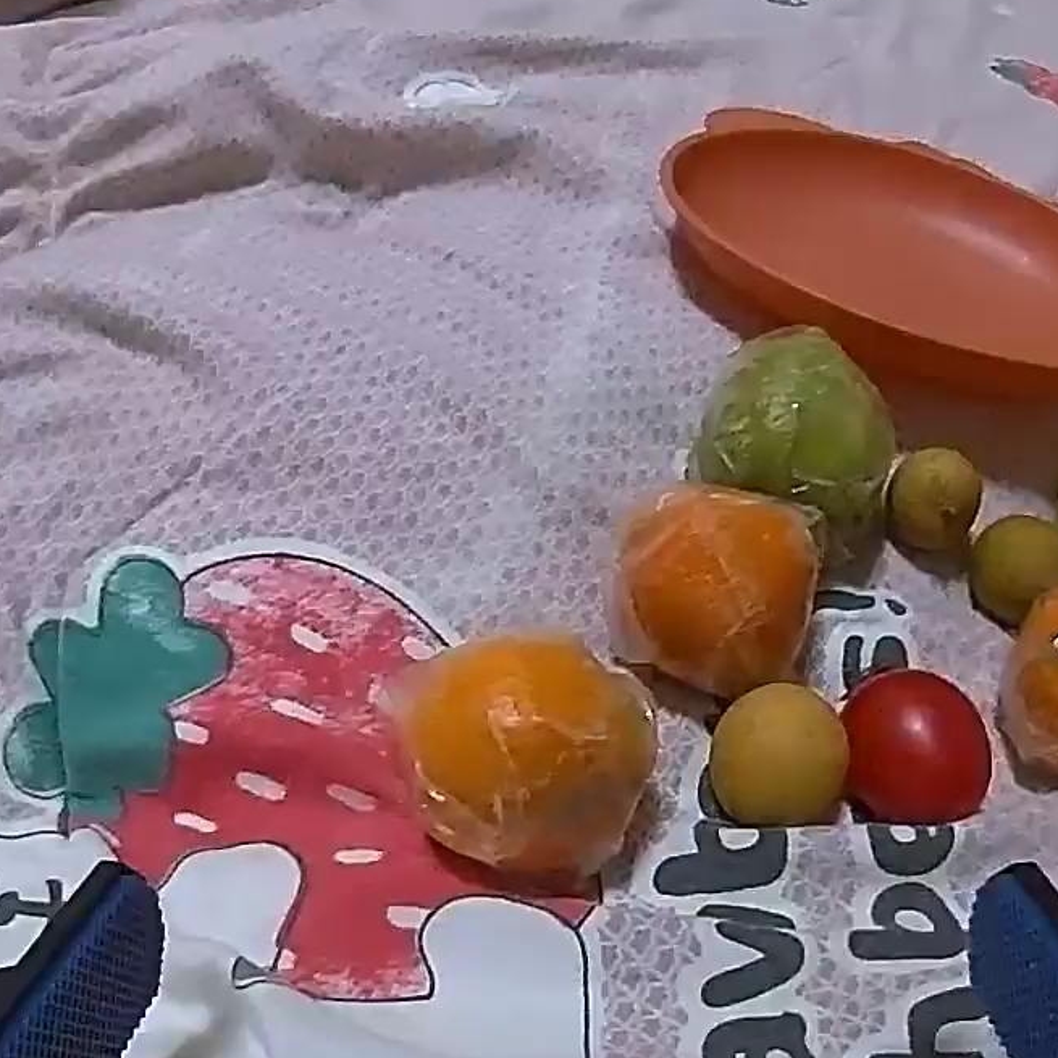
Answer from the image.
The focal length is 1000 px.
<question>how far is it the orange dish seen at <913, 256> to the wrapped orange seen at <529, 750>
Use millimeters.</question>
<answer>Somewhere around 225 mm.</answer>
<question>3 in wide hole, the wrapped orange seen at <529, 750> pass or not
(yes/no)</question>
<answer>Yes.</answer>
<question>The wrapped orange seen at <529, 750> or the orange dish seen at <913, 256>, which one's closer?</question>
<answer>It looks like the wrapped orange is nearer.</answer>
